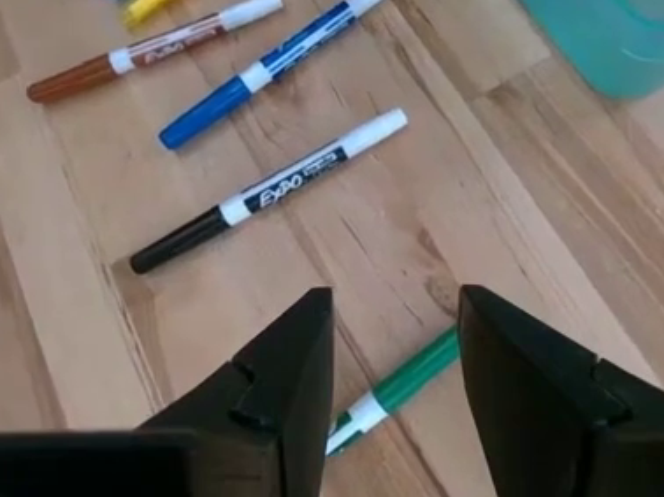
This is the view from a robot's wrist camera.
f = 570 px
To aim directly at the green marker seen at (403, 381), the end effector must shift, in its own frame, down.
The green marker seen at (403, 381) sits 5 inches from the gripper's fingertips.
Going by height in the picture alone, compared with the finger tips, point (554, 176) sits higher.
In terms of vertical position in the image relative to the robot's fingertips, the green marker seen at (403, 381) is further down.
